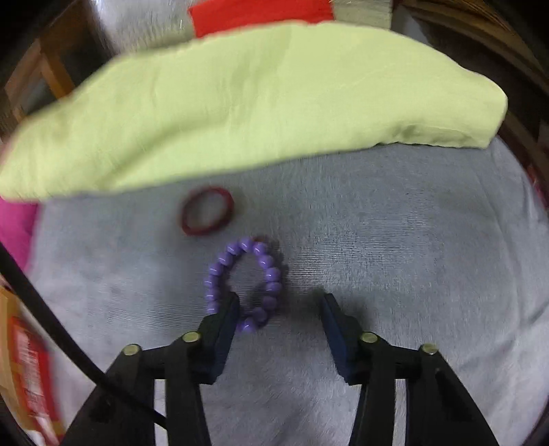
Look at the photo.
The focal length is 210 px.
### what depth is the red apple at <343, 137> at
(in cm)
Not in this picture

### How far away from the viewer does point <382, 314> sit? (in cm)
12.0 cm

